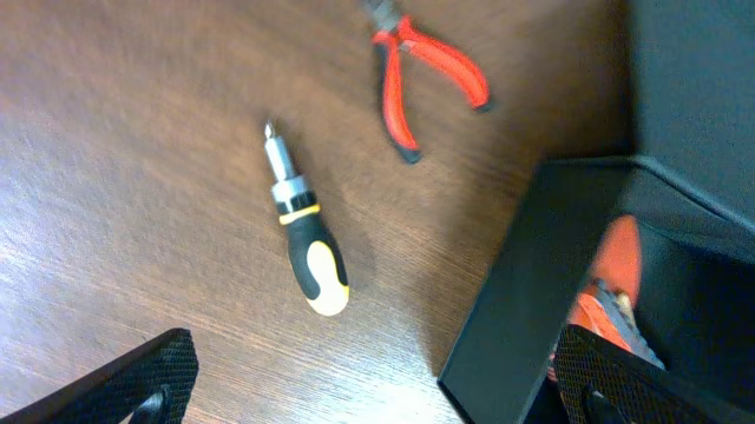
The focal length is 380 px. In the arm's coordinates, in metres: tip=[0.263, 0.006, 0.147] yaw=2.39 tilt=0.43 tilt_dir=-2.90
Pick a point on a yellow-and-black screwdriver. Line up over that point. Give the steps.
Yellow-and-black screwdriver: pixel (313, 247)
Going straight down, the gripper lands at: (321, 249)
Error right in the image ≈ -0.004 m
Error up in the image ≈ 0.002 m
Image right, in the arm's axes = (cos(yaw), sin(yaw)) = (cos(2.39), sin(2.39)) = (-0.731, 0.683)
Image up, in the arm's axes = (-sin(yaw), cos(yaw)) = (-0.683, -0.731)
Move = error right × image right + error up × image up = -0.004 × (-0.731, 0.683) + 0.002 × (-0.683, -0.731) = (0.002, -0.004) m
New position = tip + move = (0.263, 0.006) + (0.002, -0.004) = (0.265, 0.002) m
Distance to move = √(0.002² + (-0.004)²) = 0.004 m
Lined up to begin with (within 0.02 m)? 0.004 < 0.02, so yes
